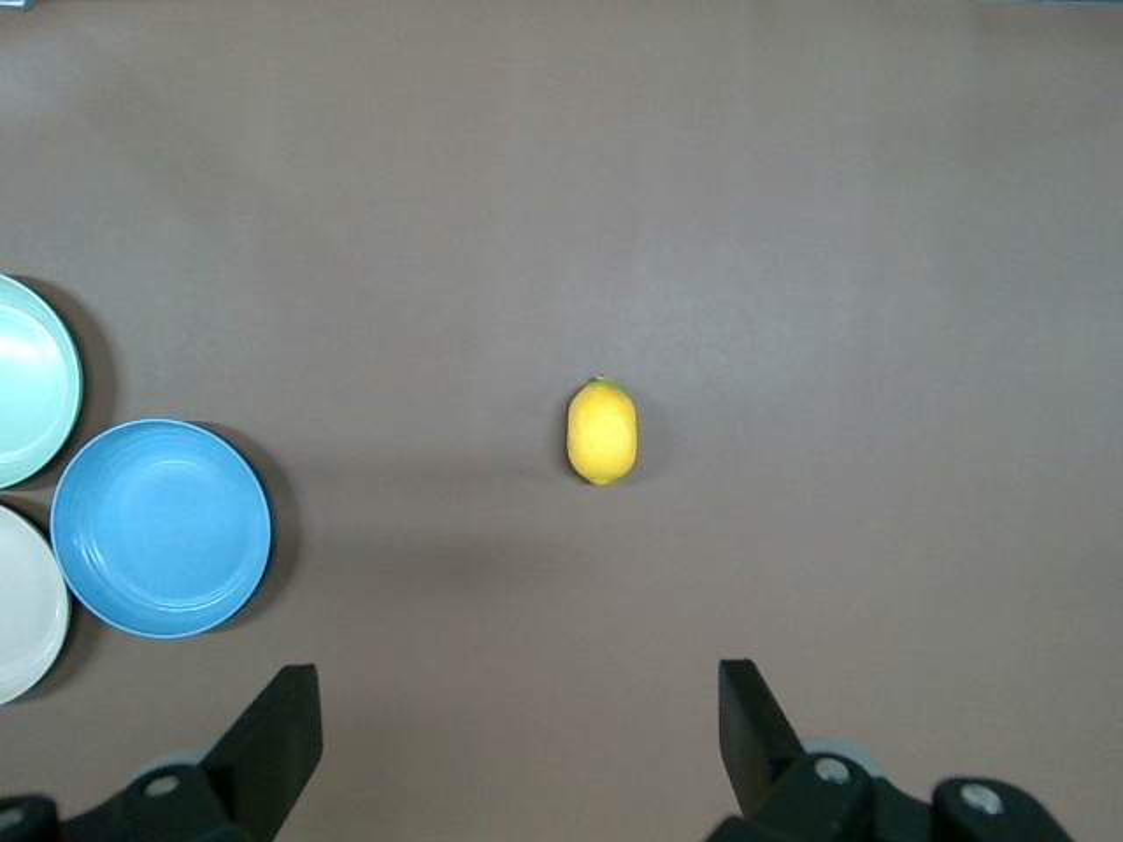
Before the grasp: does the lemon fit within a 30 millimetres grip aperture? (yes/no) No.
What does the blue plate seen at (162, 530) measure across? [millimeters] 197
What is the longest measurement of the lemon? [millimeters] 92
